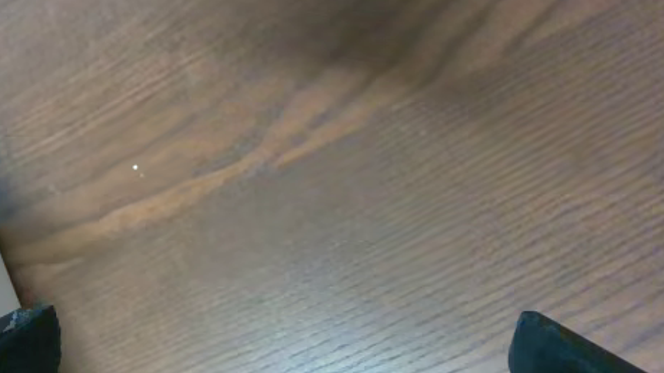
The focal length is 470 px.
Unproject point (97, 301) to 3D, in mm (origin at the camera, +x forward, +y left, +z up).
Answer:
(287, 151, -74)

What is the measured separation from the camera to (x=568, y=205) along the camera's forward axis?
0.836ft

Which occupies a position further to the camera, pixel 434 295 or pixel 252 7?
pixel 252 7

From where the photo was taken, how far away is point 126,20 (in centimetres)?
29.3

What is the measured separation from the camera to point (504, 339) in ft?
0.84

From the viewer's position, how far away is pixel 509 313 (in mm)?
256

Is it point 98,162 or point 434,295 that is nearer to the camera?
point 434,295

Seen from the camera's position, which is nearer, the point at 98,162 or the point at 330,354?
the point at 330,354

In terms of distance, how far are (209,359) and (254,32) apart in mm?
200

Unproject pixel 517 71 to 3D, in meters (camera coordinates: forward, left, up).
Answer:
(0.261, -0.099, 0.062)

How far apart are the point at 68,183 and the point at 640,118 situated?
0.33 meters

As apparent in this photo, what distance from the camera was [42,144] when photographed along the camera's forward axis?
0.30m

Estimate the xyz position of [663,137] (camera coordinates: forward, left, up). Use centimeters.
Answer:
(25.1, -16.4, 2.5)

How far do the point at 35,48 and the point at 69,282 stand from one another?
16.5 centimetres

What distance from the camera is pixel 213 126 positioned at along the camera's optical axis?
28.2 cm

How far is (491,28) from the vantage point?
0.26 metres

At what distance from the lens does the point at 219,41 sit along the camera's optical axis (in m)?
0.28

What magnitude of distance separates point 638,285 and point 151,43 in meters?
0.30

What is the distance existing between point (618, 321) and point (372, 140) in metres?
0.15

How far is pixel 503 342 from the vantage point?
256mm

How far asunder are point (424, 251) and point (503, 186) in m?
0.05
